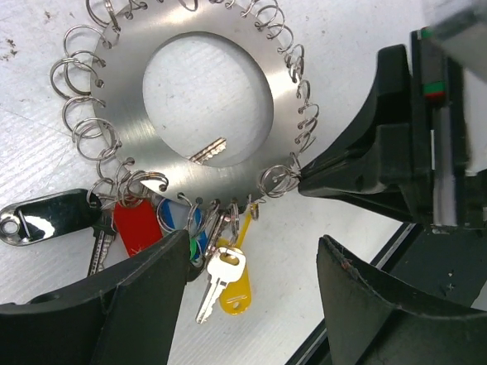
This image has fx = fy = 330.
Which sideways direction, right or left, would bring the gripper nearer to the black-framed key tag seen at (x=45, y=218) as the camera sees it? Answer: Left.
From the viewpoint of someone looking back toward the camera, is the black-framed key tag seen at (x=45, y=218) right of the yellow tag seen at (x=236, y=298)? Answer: Yes.
